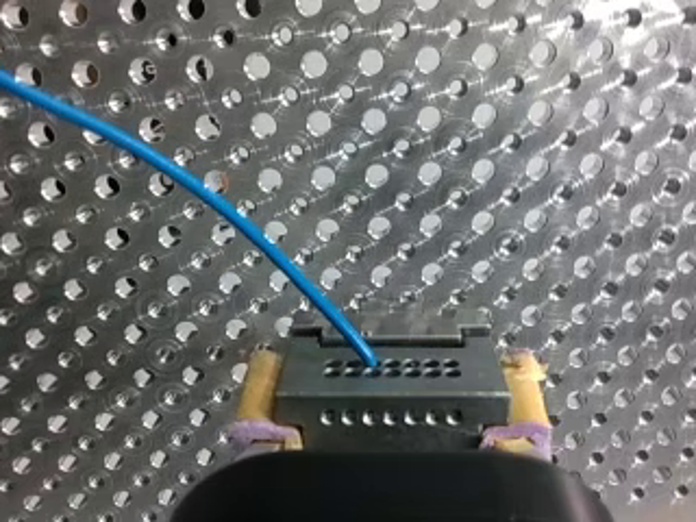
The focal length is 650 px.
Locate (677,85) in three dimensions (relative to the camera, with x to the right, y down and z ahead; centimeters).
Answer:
(12.2, -6.5, 23.9)

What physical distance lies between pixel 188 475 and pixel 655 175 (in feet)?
0.764

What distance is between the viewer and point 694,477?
0.286 meters

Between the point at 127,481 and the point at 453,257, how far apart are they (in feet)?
0.568

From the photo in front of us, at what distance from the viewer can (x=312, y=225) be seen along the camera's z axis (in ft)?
0.832

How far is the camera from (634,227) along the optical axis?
0.254 meters

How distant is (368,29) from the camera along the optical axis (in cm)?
23.1

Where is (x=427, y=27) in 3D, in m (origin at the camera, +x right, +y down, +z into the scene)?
(0.028, -0.082, 0.231)

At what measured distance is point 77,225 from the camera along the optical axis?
257 mm

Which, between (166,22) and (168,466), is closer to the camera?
(166,22)

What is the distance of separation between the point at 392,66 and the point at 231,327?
12.0cm

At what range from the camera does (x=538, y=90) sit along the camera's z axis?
238mm

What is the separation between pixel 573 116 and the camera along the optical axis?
0.793ft

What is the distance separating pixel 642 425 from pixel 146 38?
0.252 metres

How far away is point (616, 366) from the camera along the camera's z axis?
271mm

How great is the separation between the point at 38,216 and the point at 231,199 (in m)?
0.075

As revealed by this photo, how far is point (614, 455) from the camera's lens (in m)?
0.283

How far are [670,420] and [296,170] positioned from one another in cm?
19.3

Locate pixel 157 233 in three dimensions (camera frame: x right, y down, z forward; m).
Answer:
(-0.073, -0.010, 0.257)
